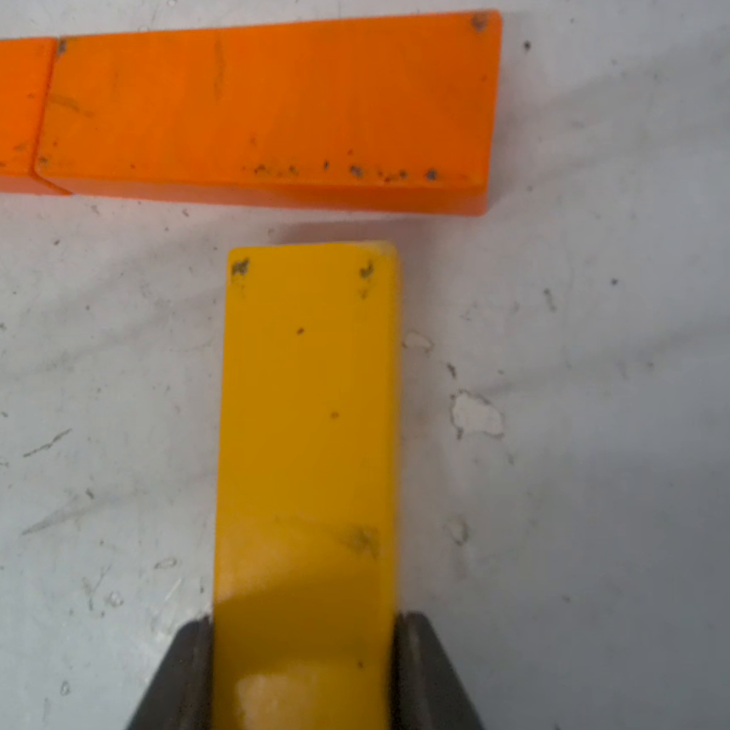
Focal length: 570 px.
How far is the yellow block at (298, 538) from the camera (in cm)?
8.5
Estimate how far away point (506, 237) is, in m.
0.096
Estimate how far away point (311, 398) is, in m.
0.085
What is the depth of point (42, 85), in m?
0.113
